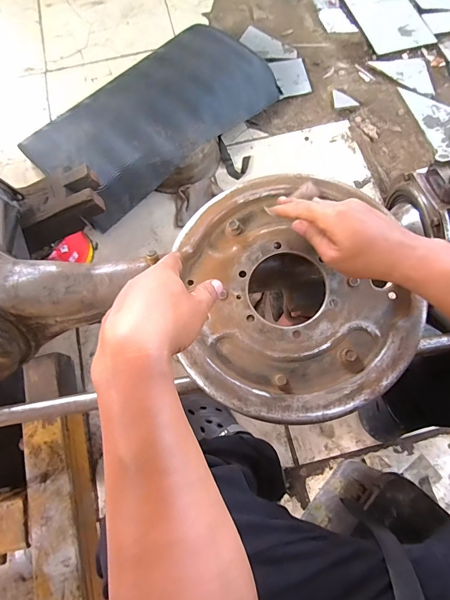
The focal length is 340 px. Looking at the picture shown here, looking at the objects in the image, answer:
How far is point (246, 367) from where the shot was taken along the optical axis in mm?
397

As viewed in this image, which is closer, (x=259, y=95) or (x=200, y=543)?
(x=200, y=543)

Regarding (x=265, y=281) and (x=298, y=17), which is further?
(x=298, y=17)

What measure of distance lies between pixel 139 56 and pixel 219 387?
1012 millimetres

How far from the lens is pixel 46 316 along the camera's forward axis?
1.471 ft

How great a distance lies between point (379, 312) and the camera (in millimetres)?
392

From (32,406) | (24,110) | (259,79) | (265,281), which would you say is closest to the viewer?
(32,406)

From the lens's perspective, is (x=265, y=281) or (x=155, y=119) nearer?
(x=265, y=281)

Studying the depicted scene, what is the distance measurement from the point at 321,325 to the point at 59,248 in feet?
1.842

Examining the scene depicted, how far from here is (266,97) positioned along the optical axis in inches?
33.68

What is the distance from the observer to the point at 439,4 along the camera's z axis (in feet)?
3.360

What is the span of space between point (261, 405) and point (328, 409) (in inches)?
2.75

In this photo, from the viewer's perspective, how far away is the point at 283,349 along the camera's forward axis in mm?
394

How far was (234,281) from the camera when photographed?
423mm

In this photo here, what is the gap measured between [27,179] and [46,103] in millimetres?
234

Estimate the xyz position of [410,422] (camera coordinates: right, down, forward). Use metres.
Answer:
(0.321, 0.212, 0.591)

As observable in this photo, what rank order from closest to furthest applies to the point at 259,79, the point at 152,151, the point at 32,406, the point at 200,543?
the point at 200,543 < the point at 32,406 < the point at 152,151 < the point at 259,79

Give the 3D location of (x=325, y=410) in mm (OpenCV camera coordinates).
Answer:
(106, 117, 359)

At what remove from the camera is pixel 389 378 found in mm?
360

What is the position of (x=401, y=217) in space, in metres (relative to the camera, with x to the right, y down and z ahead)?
(0.247, -0.116, 0.478)

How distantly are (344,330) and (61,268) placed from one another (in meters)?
0.368

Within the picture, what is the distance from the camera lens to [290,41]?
3.273 feet

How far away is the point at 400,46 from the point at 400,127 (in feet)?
0.992
